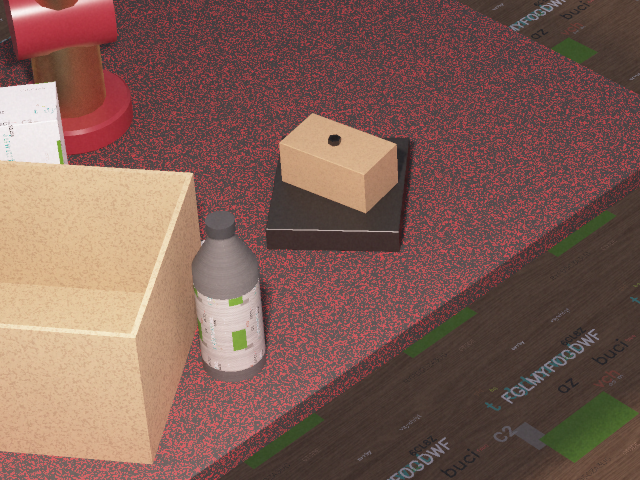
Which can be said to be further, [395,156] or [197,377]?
[395,156]

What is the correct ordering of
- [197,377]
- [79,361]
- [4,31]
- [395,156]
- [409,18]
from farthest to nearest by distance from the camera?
1. [4,31]
2. [409,18]
3. [395,156]
4. [197,377]
5. [79,361]

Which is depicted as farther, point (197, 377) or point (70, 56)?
point (70, 56)

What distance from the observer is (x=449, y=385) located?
11.789 feet

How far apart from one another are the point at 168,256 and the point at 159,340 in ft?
0.280

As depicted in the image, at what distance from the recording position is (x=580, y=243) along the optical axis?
3.839 m

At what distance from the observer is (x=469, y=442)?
3.495 m

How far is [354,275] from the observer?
8.421 ft

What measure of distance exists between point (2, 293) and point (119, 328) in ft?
0.488

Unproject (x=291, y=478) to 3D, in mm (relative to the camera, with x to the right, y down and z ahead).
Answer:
(-42, 352, 3457)

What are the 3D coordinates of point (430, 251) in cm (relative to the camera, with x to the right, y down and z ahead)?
(12.2, 1.3, 259.1)

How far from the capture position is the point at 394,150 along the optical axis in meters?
2.608

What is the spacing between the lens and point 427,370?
11.884ft

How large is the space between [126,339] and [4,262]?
35.9cm

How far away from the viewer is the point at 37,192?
2.492 m

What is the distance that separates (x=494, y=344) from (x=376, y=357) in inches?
47.28

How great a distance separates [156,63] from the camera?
2901 mm
